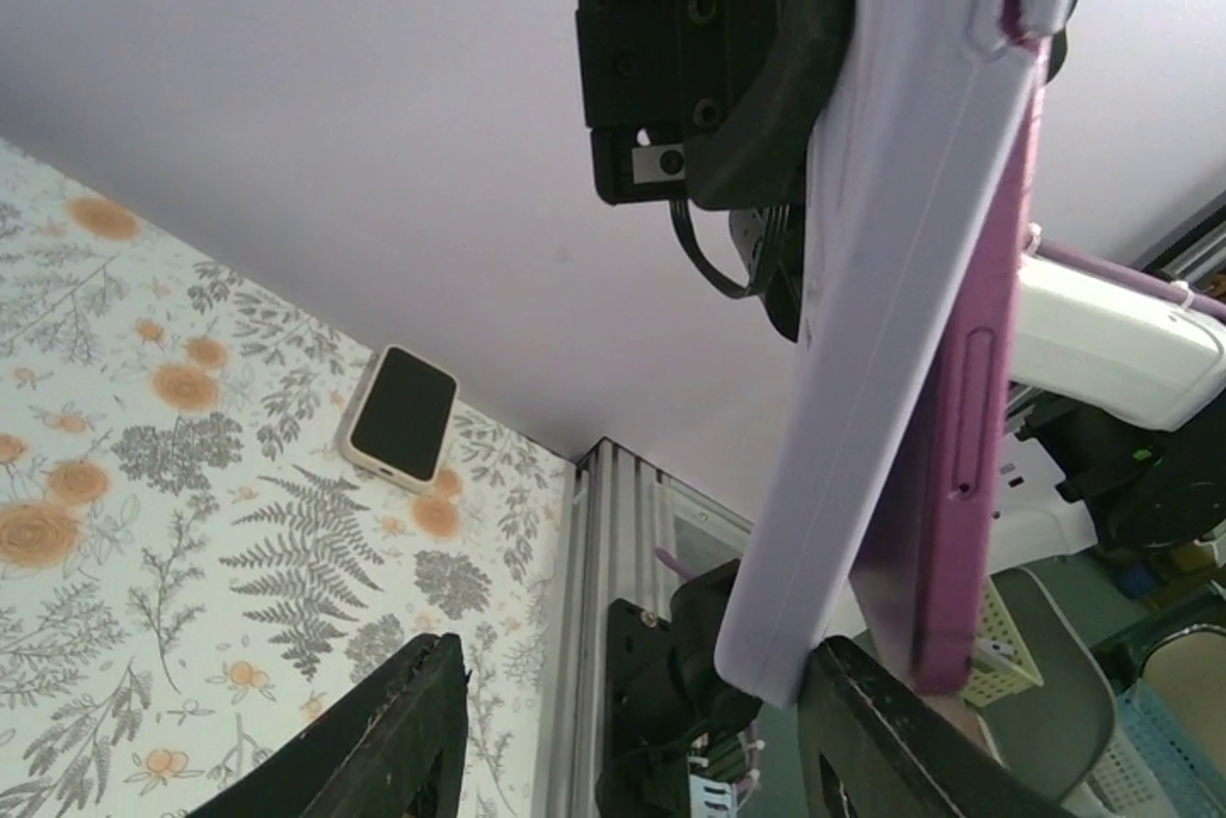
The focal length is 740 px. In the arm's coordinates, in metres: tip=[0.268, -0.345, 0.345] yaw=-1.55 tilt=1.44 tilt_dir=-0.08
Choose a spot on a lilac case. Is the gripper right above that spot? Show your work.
Lilac case: at (915, 132)
Where the gripper would land: (633, 673)
Error right in the picture ≈ -0.017 m, after correcting for the viewing angle (in raw pixels, the point is right of the landing spot)
Error up in the picture ≈ 0.011 m
Picture right, in the arm's axes = (cos(yaw), sin(yaw)) = (cos(-1.55), sin(-1.55)) = (0.021, -1.000)
Picture up, in the arm's axes = (-sin(yaw), cos(yaw)) = (1.000, 0.021)
Move = error right × picture right + error up × picture up = -0.017 × (0.021, -1.000) + 0.011 × (1.000, 0.021) = (0.011, 0.017) m
New position = tip + move = (0.268, -0.345) + (0.011, 0.017) = (0.279, -0.328) m
Distance to move = √(0.011² + 0.017²) = 0.02025 m
Lined up (within 0.02 m)? 0.02025 ≥ 0.02, so no
